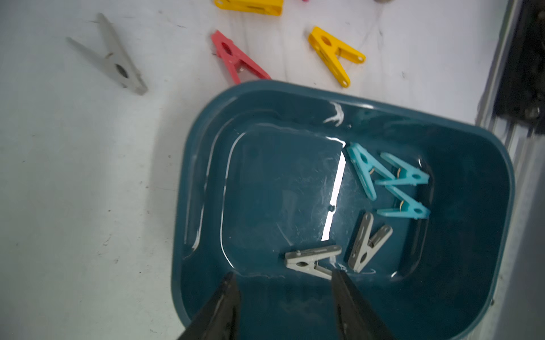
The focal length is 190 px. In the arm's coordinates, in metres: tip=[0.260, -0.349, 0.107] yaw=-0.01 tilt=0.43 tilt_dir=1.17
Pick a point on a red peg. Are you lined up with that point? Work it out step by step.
Red peg: at (235, 59)
Spot straight below the gripper: (263, 221)
Gap right in the image ≈ -0.022 m
Gap up in the image ≈ 0.129 m
Image right, in the arm's axes = (cos(yaw), sin(yaw)) = (cos(-0.01), sin(-0.01)) = (1.000, -0.010)
Image up, in the arm's axes = (-sin(yaw), cos(yaw)) = (0.010, 1.000)
Move = gap right × image right + gap up × image up = -0.022 × (1.000, -0.010) + 0.129 × (0.010, 1.000) = (-0.021, 0.129) m
Target = tip + move = (0.260, -0.349) + (-0.021, 0.129) = (0.239, -0.220) m
Distance to move = √((-0.021)² + 0.129²) = 0.131 m
Lined up (within 0.02 m)? 0.131 ≥ 0.02, so no
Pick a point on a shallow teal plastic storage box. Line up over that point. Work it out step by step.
Shallow teal plastic storage box: at (262, 204)
Spot straight below the gripper: (263, 221)
Gap right in the image ≈ -0.001 m
Gap up in the image ≈ 0.015 m
Image right, in the arm's axes = (cos(yaw), sin(yaw)) = (cos(-0.01), sin(-0.01)) = (1.000, -0.010)
Image up, in the arm's axes = (-sin(yaw), cos(yaw)) = (0.010, 1.000)
Move = gap right × image right + gap up × image up = -0.001 × (1.000, -0.010) + 0.015 × (0.010, 1.000) = (-0.001, 0.015) m
Target = tip + move = (0.260, -0.349) + (-0.001, 0.015) = (0.259, -0.334) m
Distance to move = √((-0.001)² + 0.015²) = 0.015 m
Lined up before moving (within 0.02 m)? 0.015 < 0.02, so yes
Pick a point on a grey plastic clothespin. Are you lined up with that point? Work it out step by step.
Grey plastic clothespin: at (116, 65)
Spot straight below the gripper: (263, 221)
Gap right in the image ≈ -0.113 m
Gap up in the image ≈ 0.124 m
Image right, in the arm's axes = (cos(yaw), sin(yaw)) = (cos(-0.01), sin(-0.01)) = (1.000, -0.010)
Image up, in the arm's axes = (-sin(yaw), cos(yaw)) = (0.010, 1.000)
Move = gap right × image right + gap up × image up = -0.113 × (1.000, -0.010) + 0.124 × (0.010, 1.000) = (-0.112, 0.125) m
Target = tip + move = (0.260, -0.349) + (-0.112, 0.125) = (0.148, -0.224) m
Distance to move = √((-0.112)² + 0.125²) = 0.168 m
Lined up (within 0.02 m)? 0.168 ≥ 0.02, so no
